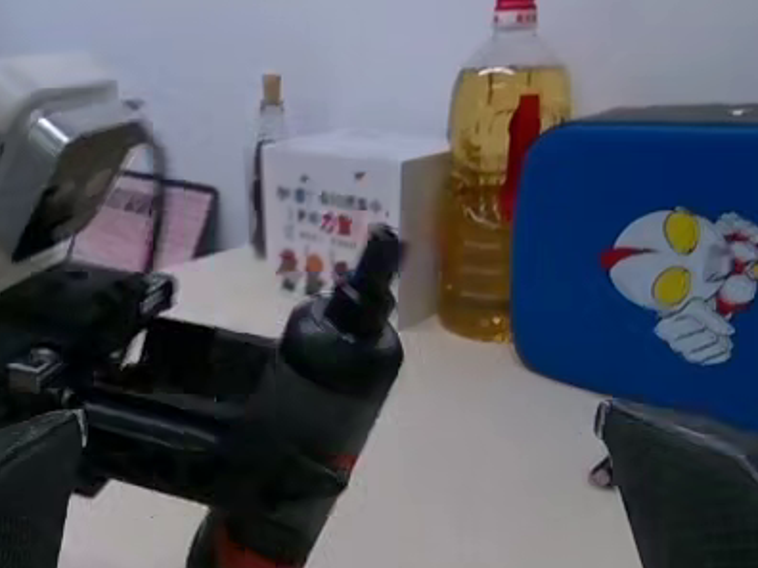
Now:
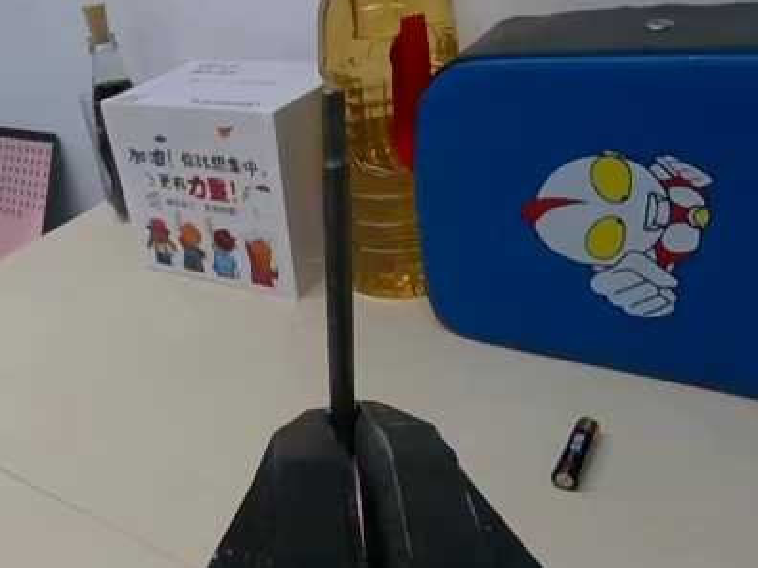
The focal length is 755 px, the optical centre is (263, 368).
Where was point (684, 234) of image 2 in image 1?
[742, 285]
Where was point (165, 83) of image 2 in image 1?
[318, 138]
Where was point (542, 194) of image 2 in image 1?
[619, 243]
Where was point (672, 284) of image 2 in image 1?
[730, 332]
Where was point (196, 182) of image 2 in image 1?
[327, 218]
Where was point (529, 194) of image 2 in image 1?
[608, 242]
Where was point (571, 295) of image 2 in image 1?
[637, 340]
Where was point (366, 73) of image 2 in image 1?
[486, 144]
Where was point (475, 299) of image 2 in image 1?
[553, 337]
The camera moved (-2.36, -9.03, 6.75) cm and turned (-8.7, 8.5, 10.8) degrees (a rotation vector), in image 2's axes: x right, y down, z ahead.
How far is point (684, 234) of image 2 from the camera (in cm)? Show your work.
Match in image 1: (742, 285)
Lens distortion: small
Corrected for the turn = (742, 285) rotated by (8.7, -8.5, -10.8) degrees = (579, 102)
Parallax in y = 102 − 234 = -132 px
Pixels from centre = 102 − 368 = -266 px
Depth = (focal length × move down − pixels from centre × move ahead) ÷ parallax = (755 × (-9.03) − (-266) × 6.75) ÷ (-132) = (-6817.65 − (-1795.5)) ÷ (-132) = -5022.15 ÷ (-132) = 38.0 cm
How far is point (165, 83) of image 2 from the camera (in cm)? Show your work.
Match in image 1: (318, 138)
Lens distortion: small
Corrected for the turn = (318, 138) rotated by (8.7, -8.5, -10.8) degrees = (148, 9)
Parallax in y = 9 − 83 = -74 px
Pixels from centre = 9 − 368 = -359 px
Depth = (focal length × move down − pixels from centre × move ahead) ÷ parallax = (755 × (-9.03) − (-359) × 6.75) ÷ (-74) = (-6817.65 − (-2423.25)) ÷ (-74) = -4394.4 ÷ (-74) = 59.4 cm
